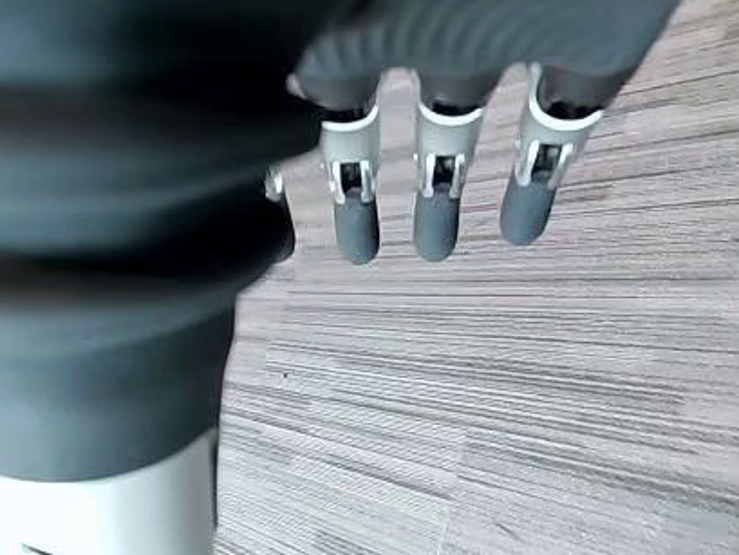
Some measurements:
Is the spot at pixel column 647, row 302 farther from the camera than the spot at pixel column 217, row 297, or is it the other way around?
spot at pixel column 647, row 302
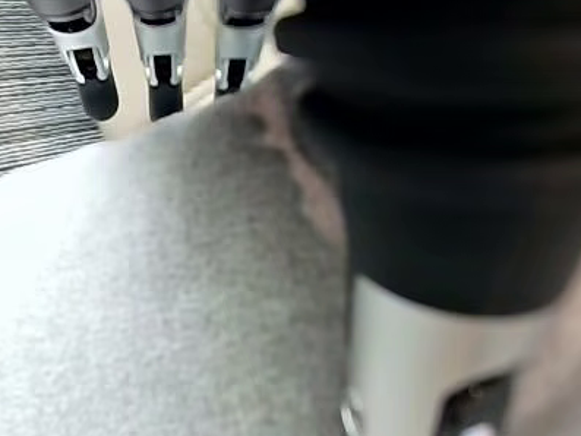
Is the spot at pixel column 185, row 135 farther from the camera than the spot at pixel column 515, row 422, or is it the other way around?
spot at pixel column 185, row 135
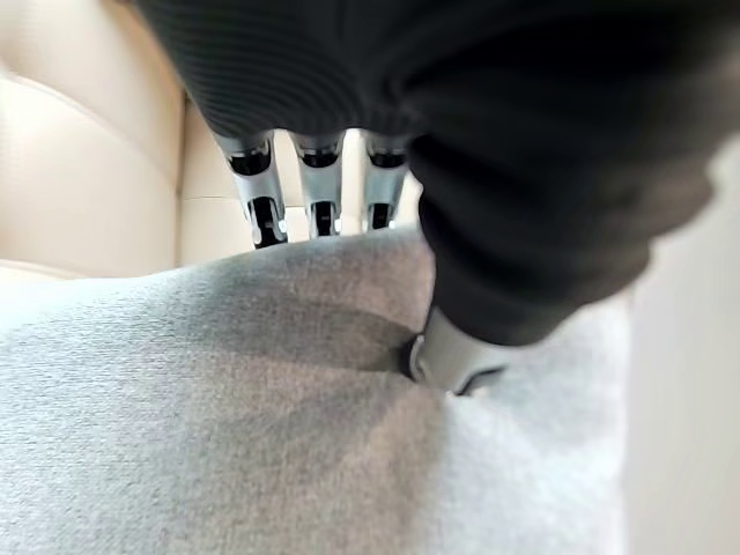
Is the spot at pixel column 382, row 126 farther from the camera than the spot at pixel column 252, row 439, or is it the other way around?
spot at pixel column 252, row 439
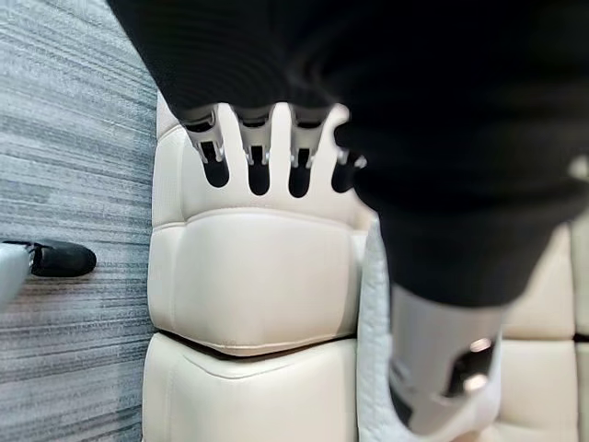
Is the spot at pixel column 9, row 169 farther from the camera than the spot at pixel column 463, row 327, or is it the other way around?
spot at pixel column 9, row 169
